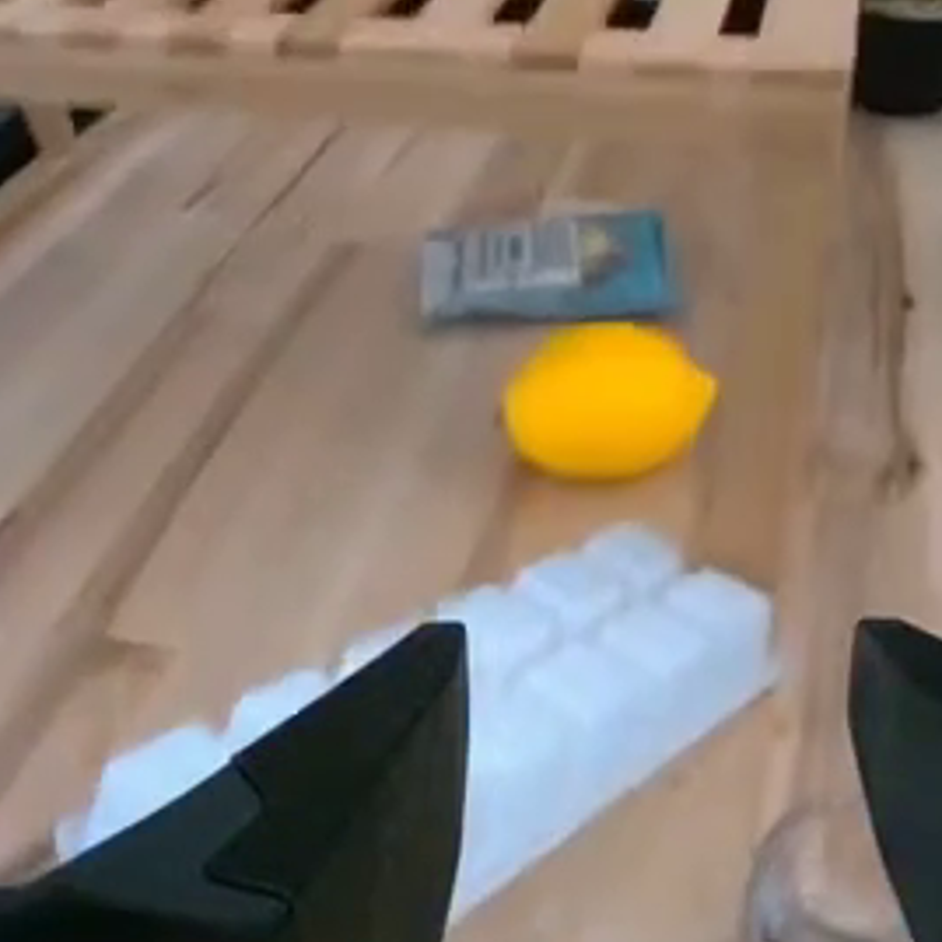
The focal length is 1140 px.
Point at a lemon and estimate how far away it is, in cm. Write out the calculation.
Pixel: (611, 393)
Endpoints: (611, 323), (611, 478)
Apparent size = 478 - 323 = 155 px
True size: about 5.0 cm
Distance from the camera = focal length * true size / apparent size = 1140 * 5.0 / 155 = 36.8 cm
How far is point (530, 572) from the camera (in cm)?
29.5
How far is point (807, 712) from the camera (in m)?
0.301
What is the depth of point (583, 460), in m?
0.360
